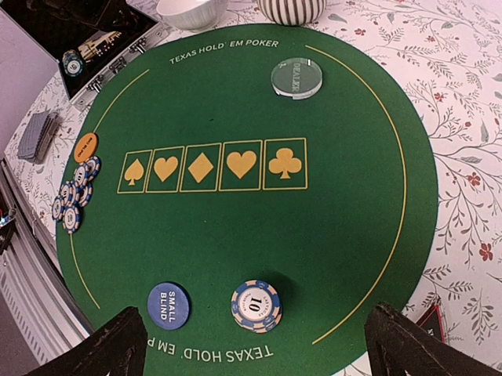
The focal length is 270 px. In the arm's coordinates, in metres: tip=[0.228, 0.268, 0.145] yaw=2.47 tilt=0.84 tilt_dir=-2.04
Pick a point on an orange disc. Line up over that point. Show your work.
Orange disc: at (86, 146)
Where the gripper would land: (290, 302)
Error right in the image ≈ -0.278 m
Error up in the image ≈ 0.200 m
Image right, in the arm's axes = (cos(yaw), sin(yaw)) = (cos(2.47), sin(2.47)) = (-0.783, 0.622)
Image up, in the arm's axes = (-sin(yaw), cos(yaw)) = (-0.622, -0.783)
Move = error right × image right + error up × image up = -0.278 × (-0.783, 0.622) + 0.200 × (-0.622, -0.783) = (0.093, -0.330) m
Goal = tip + move = (0.228, 0.268) + (0.093, -0.330) = (0.321, -0.062) m
Distance to move = √(0.093² + (-0.330)²) = 0.343 m
Lined up to begin with (within 0.02 m)? 0.343 ≥ 0.02, so no
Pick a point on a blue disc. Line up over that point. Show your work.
Blue disc: at (168, 301)
Where the gripper would land: (290, 302)
Error right in the image ≈ -0.117 m
Error up in the image ≈ -0.001 m
Image right, in the arm's axes = (cos(yaw), sin(yaw)) = (cos(2.47), sin(2.47)) = (-0.783, 0.622)
Image up, in the arm's axes = (-sin(yaw), cos(yaw)) = (-0.622, -0.783)
Move = error right × image right + error up × image up = -0.117 × (-0.783, 0.622) + (-0.001) × (-0.622, -0.783) = (0.092, -0.072) m
Goal = tip + move = (0.228, 0.268) + (0.092, -0.072) = (0.320, 0.196) m
Distance to move = √(0.092² + (-0.072)²) = 0.117 m
Lined up to begin with (within 0.02 m)? 0.117 ≥ 0.02, so no
